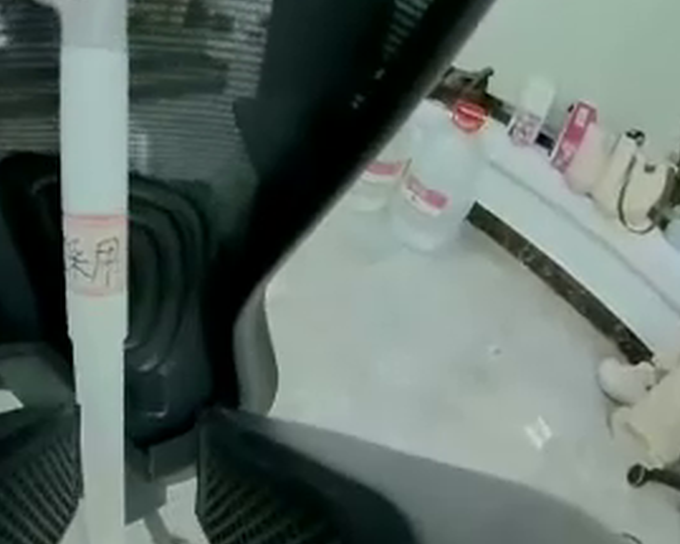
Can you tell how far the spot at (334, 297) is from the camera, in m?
1.313
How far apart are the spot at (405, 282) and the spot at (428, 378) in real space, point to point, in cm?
37.9
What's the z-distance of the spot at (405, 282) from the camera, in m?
1.490
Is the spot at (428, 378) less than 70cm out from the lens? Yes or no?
no
